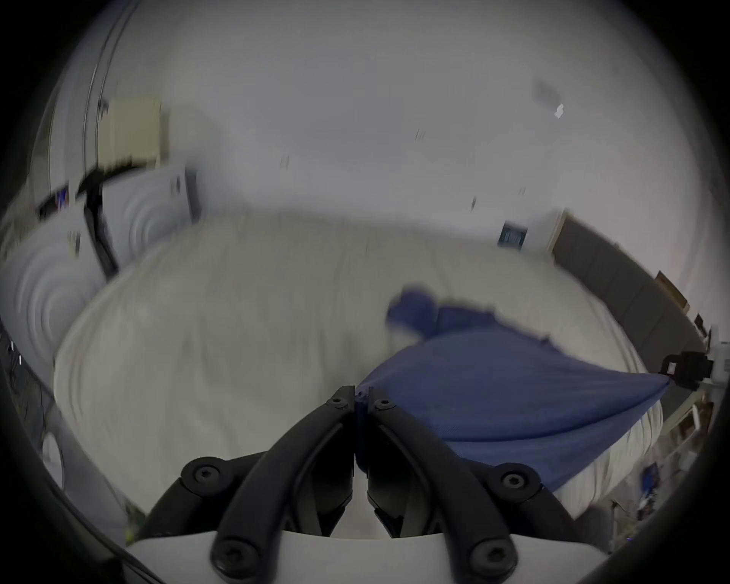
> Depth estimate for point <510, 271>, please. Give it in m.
0.722 meters.
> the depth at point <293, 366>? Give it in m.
About 0.319 meters.
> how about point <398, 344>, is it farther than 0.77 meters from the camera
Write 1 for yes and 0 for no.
0
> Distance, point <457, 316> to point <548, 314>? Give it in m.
0.388 meters
